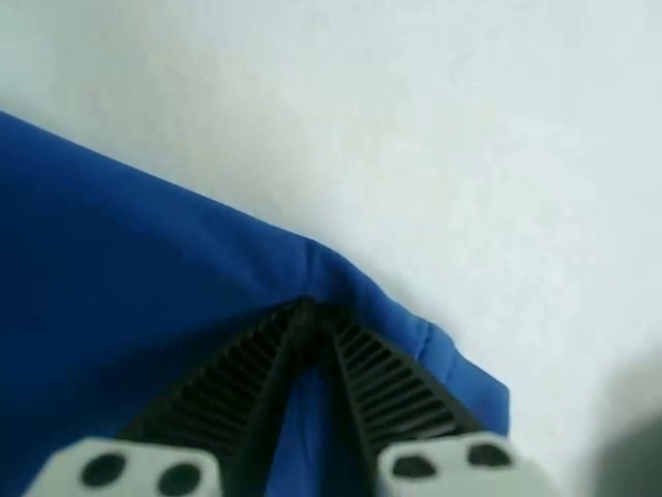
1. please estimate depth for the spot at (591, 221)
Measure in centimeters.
13.6 cm
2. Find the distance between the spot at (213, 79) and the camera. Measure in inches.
4.7 in
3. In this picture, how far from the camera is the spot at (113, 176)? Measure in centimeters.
11.5 cm
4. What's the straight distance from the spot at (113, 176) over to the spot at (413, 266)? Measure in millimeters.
80 mm
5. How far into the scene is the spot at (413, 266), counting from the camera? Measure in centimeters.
12.8 cm
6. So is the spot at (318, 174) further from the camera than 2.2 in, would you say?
Yes
